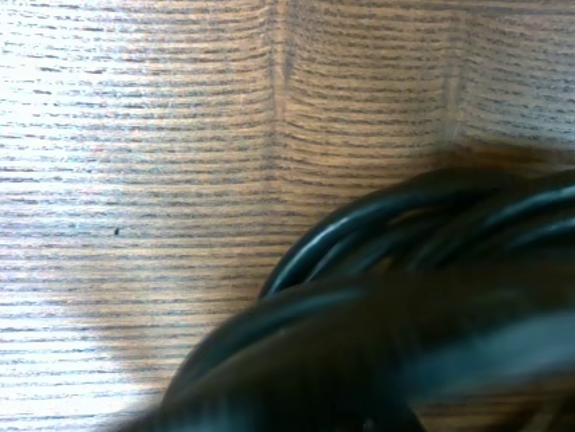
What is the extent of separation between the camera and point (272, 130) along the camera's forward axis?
0.091 metres

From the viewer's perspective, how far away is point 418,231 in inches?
3.50

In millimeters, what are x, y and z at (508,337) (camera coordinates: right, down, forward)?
(41, 22, 75)

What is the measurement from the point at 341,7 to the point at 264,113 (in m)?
0.025

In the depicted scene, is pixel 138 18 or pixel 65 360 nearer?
pixel 138 18

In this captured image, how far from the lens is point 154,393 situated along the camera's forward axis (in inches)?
4.25

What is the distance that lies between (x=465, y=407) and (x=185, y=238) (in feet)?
0.275

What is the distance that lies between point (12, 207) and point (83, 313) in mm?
27

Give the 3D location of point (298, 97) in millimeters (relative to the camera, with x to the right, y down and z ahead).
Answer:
(2, -24, 88)

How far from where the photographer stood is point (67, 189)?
0.094 metres

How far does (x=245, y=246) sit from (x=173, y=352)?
3.1cm

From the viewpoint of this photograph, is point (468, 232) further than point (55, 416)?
No

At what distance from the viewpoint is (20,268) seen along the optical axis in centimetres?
9.9

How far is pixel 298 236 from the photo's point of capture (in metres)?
0.097

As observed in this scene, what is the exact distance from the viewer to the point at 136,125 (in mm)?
90

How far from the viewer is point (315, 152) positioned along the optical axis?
0.092 meters

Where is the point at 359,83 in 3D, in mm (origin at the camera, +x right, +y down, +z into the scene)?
(15, -27, 88)

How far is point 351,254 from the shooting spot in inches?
3.60

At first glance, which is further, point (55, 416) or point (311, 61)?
point (55, 416)

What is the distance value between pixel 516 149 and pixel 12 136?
0.342 feet
